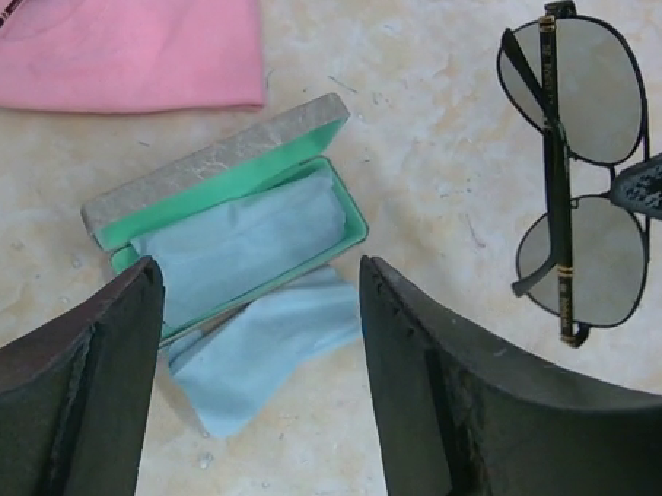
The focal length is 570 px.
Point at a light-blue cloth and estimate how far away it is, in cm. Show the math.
Location: (242, 242)
Edges: (229, 202), (262, 285)
Size in pixels = √((262 - 229)² + (285 - 202)²) = 89 px
True size ≈ 5.8 cm
Distance from the camera = focal length · true size / size in pixels = 570 · 5.8 / 89 = 37.1 cm
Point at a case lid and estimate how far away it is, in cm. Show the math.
Location: (223, 172)
Edges: (90, 232), (348, 116)
Size in pixels = √((348 - 90)² + (232 - 116)²) = 283 px
True size ≈ 15.7 cm
Distance from the camera = focal length · true size / size in pixels = 570 · 15.7 / 283 = 31.6 cm
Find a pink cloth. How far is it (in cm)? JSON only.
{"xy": [142, 24], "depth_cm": 39.5}
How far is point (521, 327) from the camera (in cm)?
38.4
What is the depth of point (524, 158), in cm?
42.4
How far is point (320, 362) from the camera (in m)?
0.362
